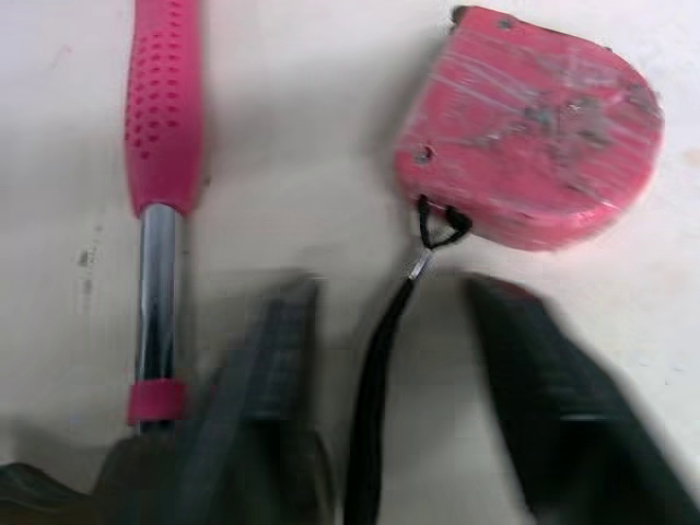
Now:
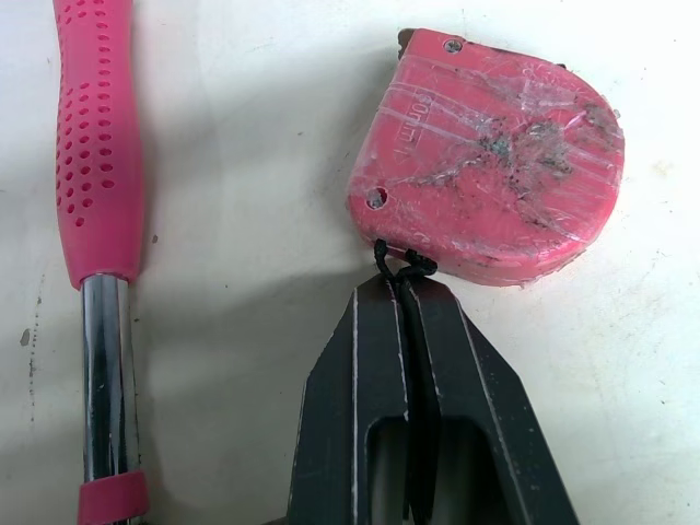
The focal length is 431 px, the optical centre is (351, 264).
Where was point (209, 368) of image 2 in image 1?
[251, 300]
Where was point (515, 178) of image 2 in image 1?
[556, 147]
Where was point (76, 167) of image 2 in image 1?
[145, 107]
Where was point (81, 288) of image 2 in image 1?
[141, 215]
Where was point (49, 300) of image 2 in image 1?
[106, 228]
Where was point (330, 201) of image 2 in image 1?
[376, 161]
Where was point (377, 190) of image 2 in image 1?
[424, 148]
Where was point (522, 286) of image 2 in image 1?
[553, 251]
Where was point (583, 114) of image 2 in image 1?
[625, 93]
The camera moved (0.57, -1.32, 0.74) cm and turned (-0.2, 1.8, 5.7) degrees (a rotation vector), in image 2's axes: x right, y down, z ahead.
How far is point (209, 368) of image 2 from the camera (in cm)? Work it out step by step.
In image 1: (251, 300)
Lens distortion: small
With the camera's turn undone = (251, 300) rotated by (0.2, -1.8, -5.7) degrees = (241, 309)
Disparity in y = 309 - 368 = -59 px
Pixels from centre = 309 - 264 = 45 px
Depth = (focal length * move down - pixels from centre * move ahead) / disparity = (431 * (-1.32) - 45 * 0.74) / (-59) = (-568.92 - 33.3) / (-59) = -602.22 / (-59) = 10.2 cm
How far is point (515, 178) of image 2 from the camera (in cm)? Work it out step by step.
In image 1: (556, 147)
Lens distortion: small
With the camera's turn undone = (556, 147) rotated by (0.2, -1.8, -5.7) degrees = (527, 128)
Disparity in y = 128 - 178 = -50 px
Pixels from centre = 128 - 264 = -136 px
Depth = (focal length * move down - pixels from centre * move ahead) / disparity = (431 * (-1.32) - (-136) * 0.74) / (-50) = (-568.92 - (-100.64)) / (-50) = -468.28 / (-50) = 9.4 cm
